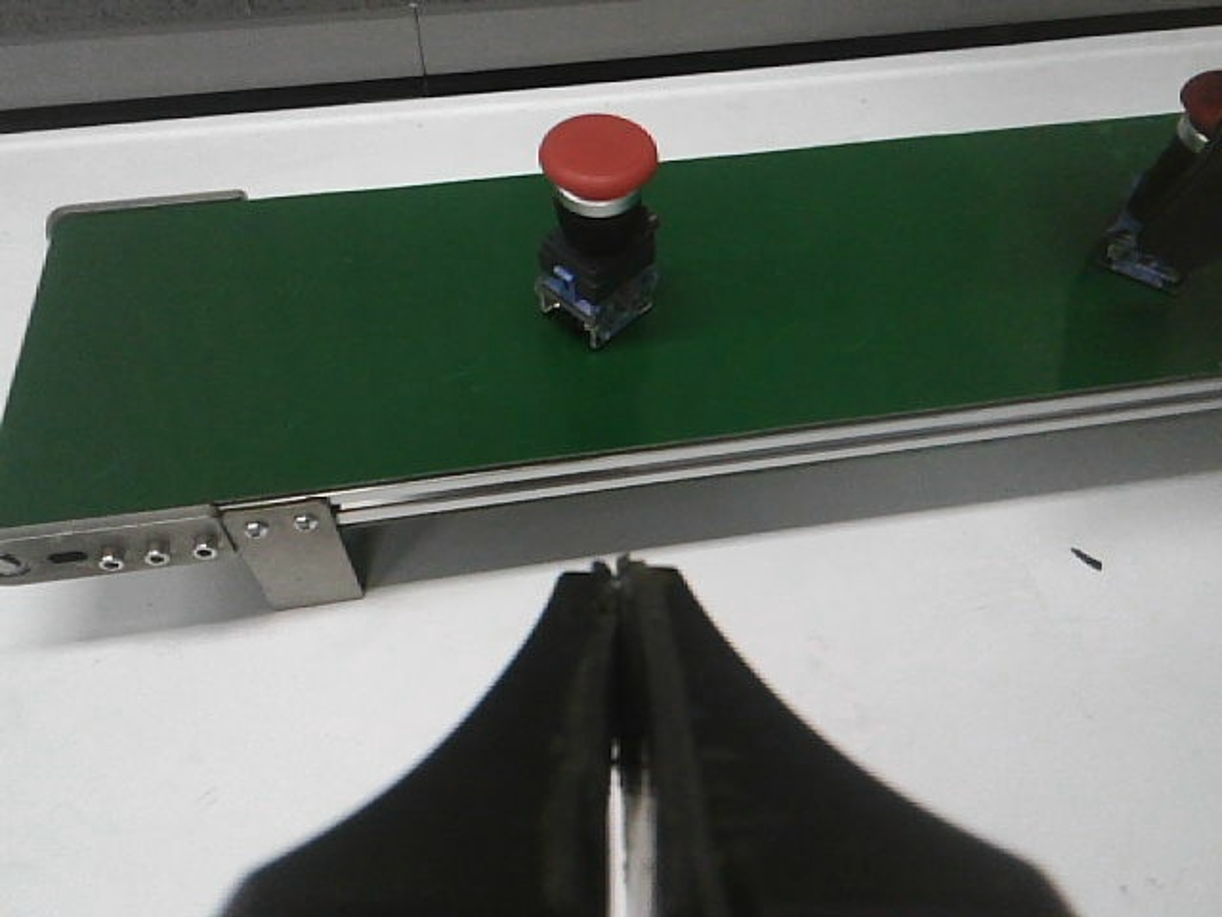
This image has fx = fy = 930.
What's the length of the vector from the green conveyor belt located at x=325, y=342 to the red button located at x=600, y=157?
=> 12.7 centimetres
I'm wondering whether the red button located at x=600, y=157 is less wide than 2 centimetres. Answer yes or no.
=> No
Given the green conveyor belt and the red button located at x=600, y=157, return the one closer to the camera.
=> The red button
